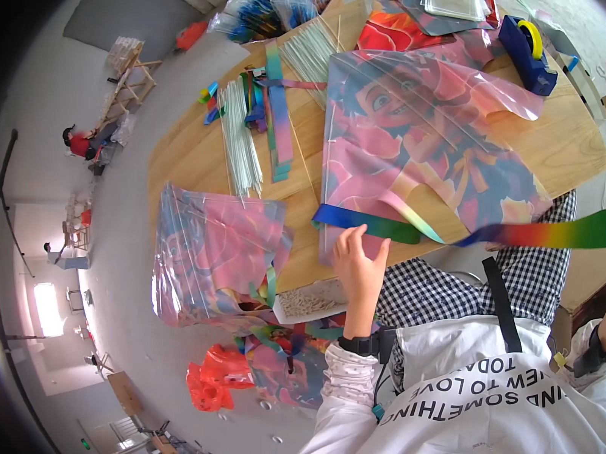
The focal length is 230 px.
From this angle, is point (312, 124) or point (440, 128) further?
point (312, 124)

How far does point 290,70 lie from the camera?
0.542 m

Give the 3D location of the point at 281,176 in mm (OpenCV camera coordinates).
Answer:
(-51, -116, 531)

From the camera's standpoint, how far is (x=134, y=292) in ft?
5.360

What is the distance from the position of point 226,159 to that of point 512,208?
2.312 feet

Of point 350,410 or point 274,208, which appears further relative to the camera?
point 274,208

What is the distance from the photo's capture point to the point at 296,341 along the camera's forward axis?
72.4cm

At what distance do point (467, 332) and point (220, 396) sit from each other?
1.649 m

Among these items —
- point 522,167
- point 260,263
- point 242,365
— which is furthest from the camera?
point 242,365

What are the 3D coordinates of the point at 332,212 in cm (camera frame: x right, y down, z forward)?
(5.8, -2.8, 46.6)

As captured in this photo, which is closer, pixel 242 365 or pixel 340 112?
pixel 340 112

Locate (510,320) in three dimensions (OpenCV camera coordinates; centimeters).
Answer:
(36.4, 16.9, 26.6)

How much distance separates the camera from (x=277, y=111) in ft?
1.792

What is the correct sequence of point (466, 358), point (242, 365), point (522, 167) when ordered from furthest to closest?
point (242, 365)
point (522, 167)
point (466, 358)

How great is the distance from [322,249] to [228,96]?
0.562 m

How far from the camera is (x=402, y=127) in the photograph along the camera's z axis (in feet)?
1.363

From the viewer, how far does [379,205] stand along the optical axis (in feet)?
1.412

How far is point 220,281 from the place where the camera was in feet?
1.988

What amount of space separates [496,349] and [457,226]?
0.781 feet

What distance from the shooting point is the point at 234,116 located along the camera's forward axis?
2.007 feet

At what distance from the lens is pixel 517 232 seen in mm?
289

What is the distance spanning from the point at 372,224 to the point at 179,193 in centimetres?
61.9

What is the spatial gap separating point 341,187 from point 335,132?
0.406 feet
